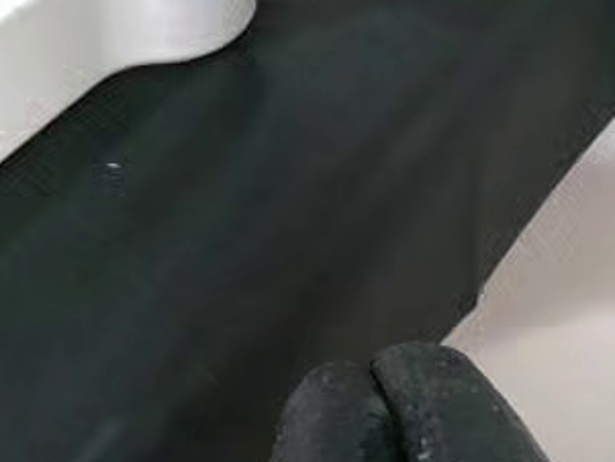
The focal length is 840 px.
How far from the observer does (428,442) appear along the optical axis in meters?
0.07

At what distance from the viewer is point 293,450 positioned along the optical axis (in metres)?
0.07

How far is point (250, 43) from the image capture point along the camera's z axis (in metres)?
0.24

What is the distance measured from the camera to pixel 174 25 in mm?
228

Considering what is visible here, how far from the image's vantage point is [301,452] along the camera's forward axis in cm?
7.2

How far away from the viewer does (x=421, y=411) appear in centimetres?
7.6
